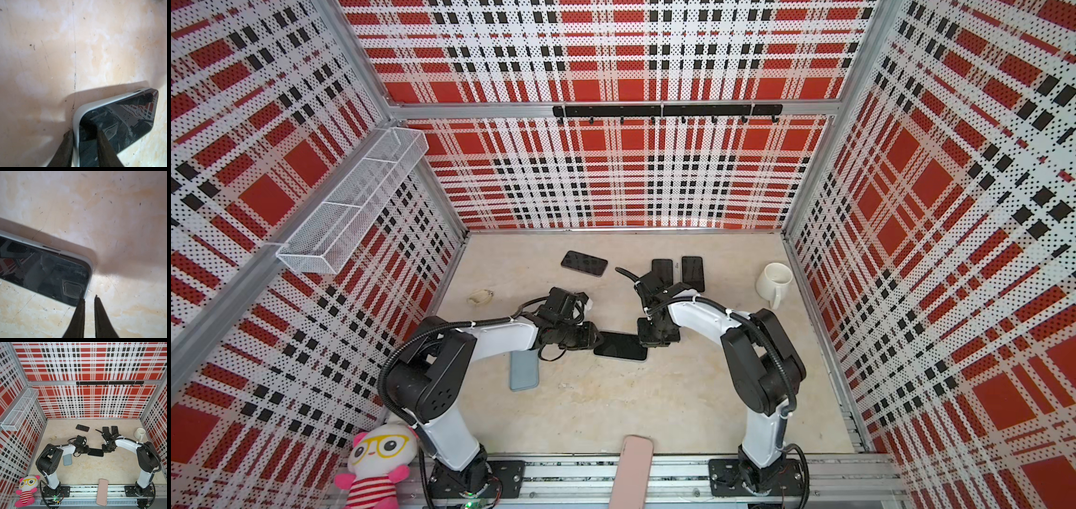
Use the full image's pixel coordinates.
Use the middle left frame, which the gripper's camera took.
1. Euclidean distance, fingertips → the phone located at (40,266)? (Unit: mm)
74 millimetres
